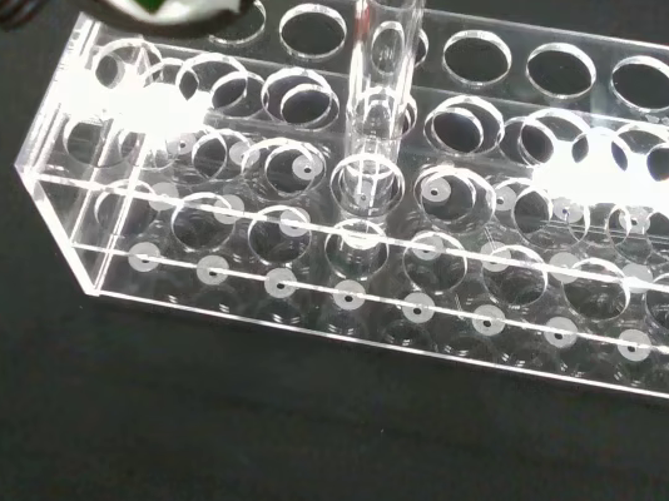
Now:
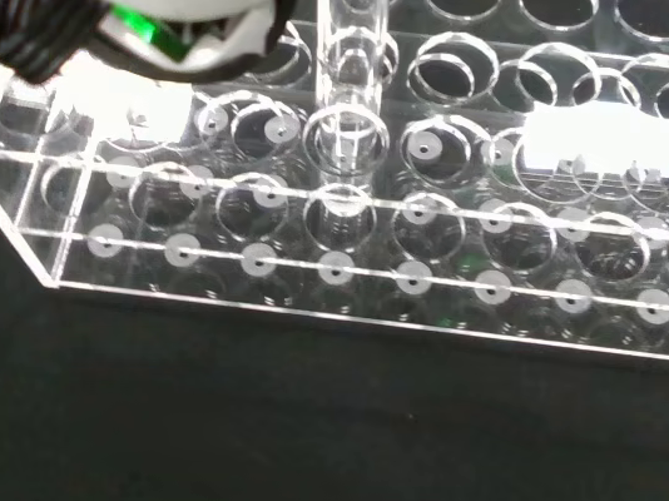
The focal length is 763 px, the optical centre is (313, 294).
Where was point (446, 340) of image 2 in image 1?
[444, 365]
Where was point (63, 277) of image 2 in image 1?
[103, 287]
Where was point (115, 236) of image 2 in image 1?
[154, 254]
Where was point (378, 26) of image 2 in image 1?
[402, 87]
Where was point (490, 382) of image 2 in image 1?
[482, 405]
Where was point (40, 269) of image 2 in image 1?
[86, 279]
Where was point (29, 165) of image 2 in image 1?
[85, 191]
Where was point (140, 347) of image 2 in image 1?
[169, 354]
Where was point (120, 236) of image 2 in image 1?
[158, 254]
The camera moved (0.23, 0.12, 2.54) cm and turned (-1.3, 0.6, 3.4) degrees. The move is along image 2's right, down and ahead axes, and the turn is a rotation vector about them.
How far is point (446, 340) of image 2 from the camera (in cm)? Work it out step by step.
In image 1: (444, 365)
Lens distortion: small
With the camera's turn undone = (444, 365) rotated by (1.3, -0.6, -3.4) degrees = (439, 340)
Parallax in x = 439 - 446 = -7 px, too small to triangulate
Depth: about 23.0 cm
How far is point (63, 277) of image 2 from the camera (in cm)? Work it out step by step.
In image 1: (103, 287)
Lens distortion: small
With the camera's turn undone = (103, 287) rotated by (1.3, -0.6, -3.4) degrees = (94, 282)
Parallax in x = 94 - 63 = 31 px
Pixels from centre = 94 - 313 = -219 px
Depth = (focal length * move right - pixels from centre * move ahead) / parallax = (763 * 0.23 - (-219) * 2.54) / 31 = (175.49 - (-556.26)) / 31 = 731.75 / 31 = 23.6 cm
